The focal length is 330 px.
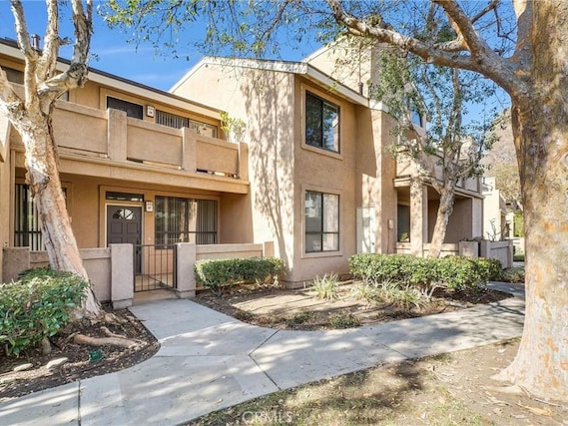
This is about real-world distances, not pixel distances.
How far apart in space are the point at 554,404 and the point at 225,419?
318cm

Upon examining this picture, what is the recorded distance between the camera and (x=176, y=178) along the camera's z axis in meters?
9.63

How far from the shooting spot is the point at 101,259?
7.28m

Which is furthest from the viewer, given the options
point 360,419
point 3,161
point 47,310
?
point 3,161

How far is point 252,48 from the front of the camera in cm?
731

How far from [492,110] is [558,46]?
7.17 m

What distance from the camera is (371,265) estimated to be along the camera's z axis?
9.36 metres

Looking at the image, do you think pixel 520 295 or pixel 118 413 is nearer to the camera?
pixel 118 413

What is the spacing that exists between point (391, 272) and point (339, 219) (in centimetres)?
327

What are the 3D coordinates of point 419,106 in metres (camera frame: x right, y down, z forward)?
(4.02, -3.17, 10.05)

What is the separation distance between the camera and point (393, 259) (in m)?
8.90

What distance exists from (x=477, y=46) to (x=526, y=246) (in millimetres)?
2371

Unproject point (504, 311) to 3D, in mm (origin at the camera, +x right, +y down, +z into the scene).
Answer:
(4781, 2145, 7416)

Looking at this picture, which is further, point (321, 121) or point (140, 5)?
point (321, 121)

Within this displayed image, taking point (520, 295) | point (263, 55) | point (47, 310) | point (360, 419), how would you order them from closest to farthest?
point (360, 419), point (47, 310), point (263, 55), point (520, 295)

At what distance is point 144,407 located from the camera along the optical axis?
129 inches

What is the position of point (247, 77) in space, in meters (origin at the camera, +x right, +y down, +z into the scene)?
(-1.30, -4.76, 11.65)

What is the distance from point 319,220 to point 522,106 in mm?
7569

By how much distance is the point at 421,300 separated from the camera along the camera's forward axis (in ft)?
25.4

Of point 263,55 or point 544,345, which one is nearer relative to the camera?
point 544,345

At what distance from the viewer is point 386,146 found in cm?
1171

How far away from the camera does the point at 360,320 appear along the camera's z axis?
6.49m

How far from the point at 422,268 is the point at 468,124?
4.62 meters
